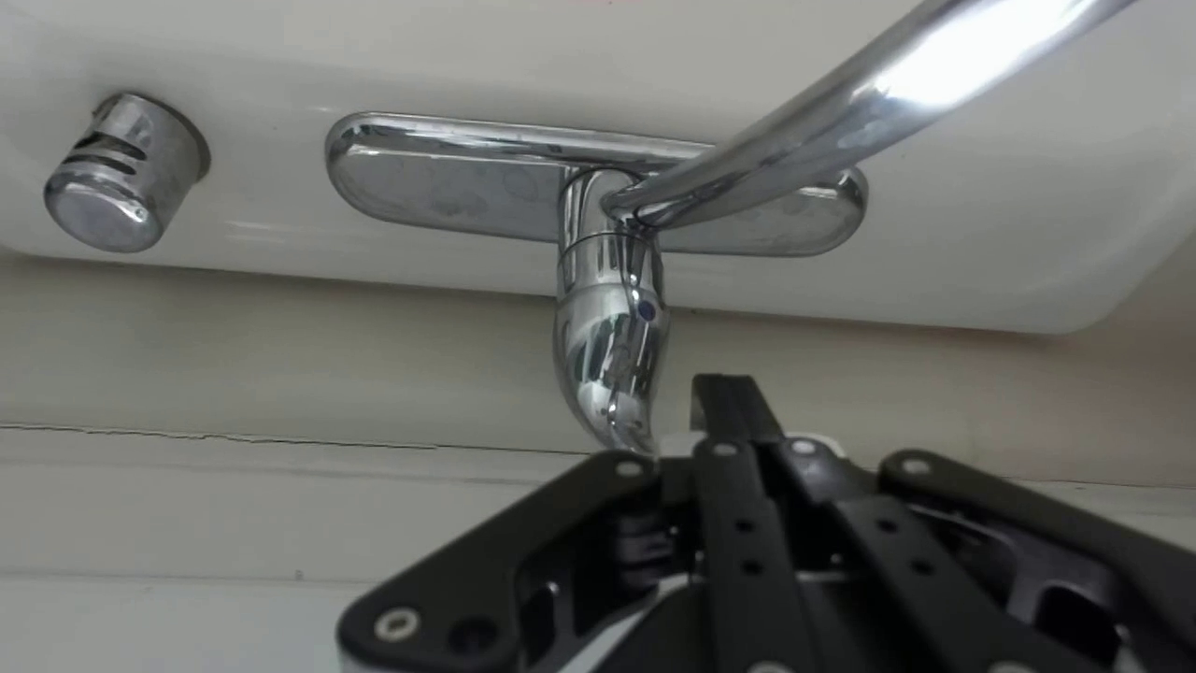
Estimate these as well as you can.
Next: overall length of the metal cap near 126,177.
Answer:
I'd say 6.9cm.
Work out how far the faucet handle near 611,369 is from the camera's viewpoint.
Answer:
Around 24.0cm.
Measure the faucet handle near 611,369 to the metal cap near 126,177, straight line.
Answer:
Estimated: 21.3cm.
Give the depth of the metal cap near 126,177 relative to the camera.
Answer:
27.7cm.
